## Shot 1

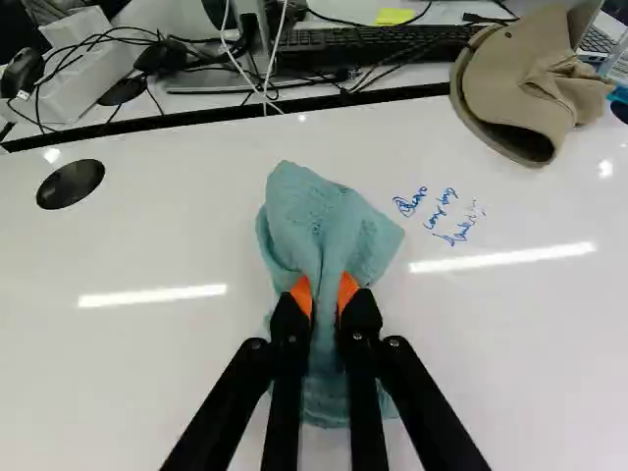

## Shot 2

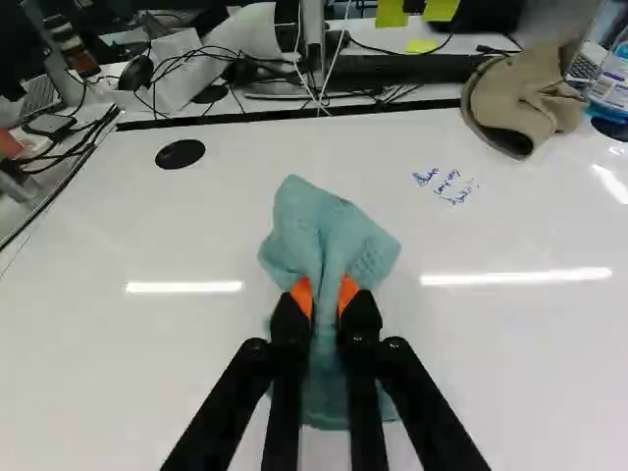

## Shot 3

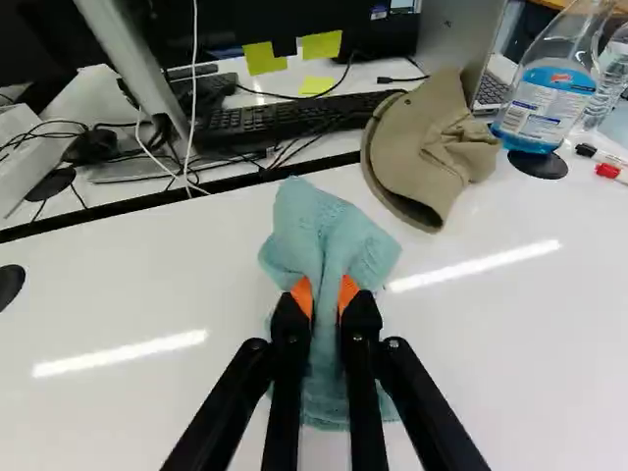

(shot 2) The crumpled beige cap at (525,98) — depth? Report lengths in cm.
42.1 cm
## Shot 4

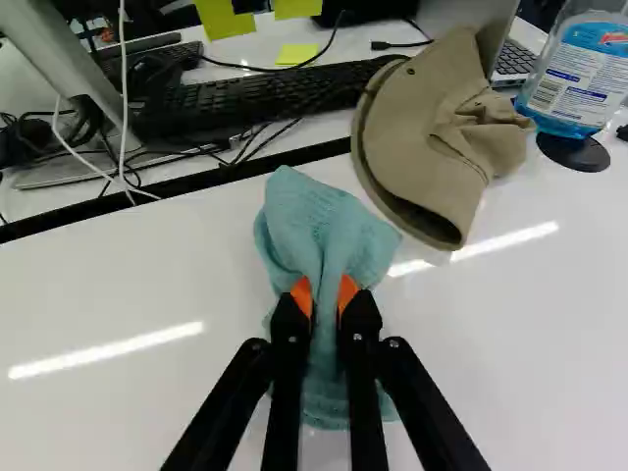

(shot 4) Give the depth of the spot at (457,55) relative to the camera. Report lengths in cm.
32.8 cm
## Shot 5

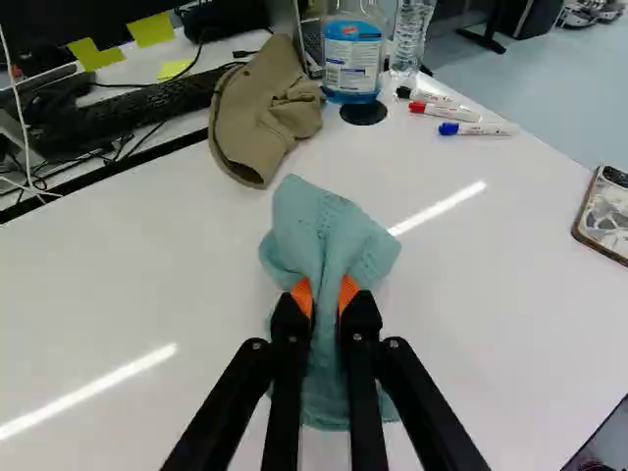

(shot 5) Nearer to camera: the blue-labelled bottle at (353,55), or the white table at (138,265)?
the white table
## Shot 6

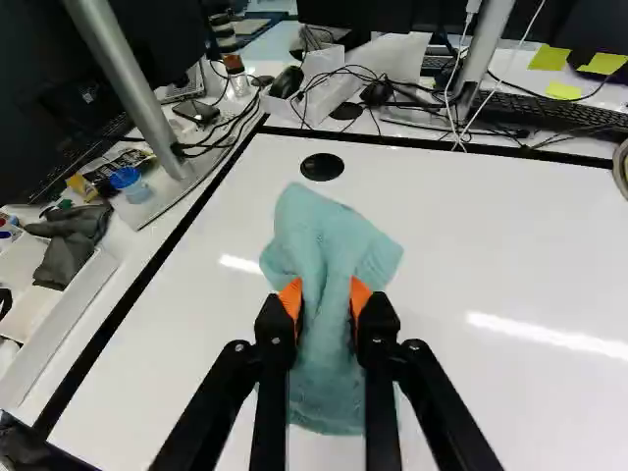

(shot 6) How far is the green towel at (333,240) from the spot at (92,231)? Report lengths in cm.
51.8 cm
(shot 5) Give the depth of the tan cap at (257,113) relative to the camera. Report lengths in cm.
40.6 cm
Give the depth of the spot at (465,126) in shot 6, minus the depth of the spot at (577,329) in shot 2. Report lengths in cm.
26.5 cm
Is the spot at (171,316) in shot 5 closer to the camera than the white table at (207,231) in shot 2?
yep
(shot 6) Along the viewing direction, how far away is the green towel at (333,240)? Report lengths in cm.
17.8 cm
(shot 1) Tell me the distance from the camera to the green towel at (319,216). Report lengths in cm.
16.6 cm
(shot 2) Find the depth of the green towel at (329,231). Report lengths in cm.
16.0 cm
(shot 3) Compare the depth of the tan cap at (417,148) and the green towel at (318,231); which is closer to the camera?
the green towel
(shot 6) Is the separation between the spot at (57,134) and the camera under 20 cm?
nope
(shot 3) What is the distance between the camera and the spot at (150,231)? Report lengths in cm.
33.4 cm
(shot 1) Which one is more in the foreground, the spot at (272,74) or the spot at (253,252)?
the spot at (253,252)
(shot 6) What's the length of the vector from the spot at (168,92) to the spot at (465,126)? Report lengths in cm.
91.3 cm
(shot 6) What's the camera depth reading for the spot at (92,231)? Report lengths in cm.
43.8 cm
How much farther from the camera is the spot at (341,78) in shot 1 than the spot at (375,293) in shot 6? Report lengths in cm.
22.7 cm
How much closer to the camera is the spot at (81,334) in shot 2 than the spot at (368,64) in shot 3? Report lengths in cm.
39.0 cm
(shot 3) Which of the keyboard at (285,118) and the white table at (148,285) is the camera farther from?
the keyboard
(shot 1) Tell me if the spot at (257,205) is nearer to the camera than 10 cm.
nope
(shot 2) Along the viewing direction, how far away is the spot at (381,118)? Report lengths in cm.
46.7 cm
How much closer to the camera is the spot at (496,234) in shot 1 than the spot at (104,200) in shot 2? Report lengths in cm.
12.6 cm
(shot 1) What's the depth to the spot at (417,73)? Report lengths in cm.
39.5 cm
